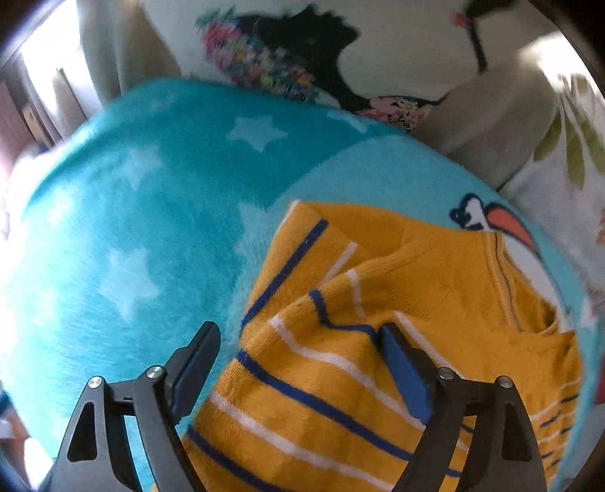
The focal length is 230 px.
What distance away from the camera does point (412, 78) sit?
0.14 meters

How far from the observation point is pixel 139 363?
0.367ft

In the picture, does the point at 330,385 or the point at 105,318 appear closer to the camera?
the point at 330,385

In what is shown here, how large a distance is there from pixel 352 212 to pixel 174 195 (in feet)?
0.44

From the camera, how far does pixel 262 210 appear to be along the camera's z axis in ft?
0.53

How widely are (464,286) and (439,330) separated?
0.164ft

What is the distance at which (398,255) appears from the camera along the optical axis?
12.1cm

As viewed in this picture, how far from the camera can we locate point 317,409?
8.4 cm

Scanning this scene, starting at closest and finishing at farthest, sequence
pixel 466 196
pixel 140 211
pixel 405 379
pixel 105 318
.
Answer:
1. pixel 405 379
2. pixel 105 318
3. pixel 140 211
4. pixel 466 196

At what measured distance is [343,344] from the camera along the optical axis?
10.0 cm

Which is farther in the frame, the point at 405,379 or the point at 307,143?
the point at 307,143

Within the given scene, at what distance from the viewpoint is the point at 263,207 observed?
16.3 centimetres

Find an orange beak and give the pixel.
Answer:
(503,223)

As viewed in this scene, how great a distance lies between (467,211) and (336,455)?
0.23 meters

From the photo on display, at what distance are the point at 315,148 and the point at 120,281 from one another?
0.19 meters

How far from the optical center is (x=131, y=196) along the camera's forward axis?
0.16 meters

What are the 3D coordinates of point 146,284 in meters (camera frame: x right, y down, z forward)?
(-0.103, 0.017, 0.132)

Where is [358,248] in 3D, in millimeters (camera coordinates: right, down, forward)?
(35, -6, 133)
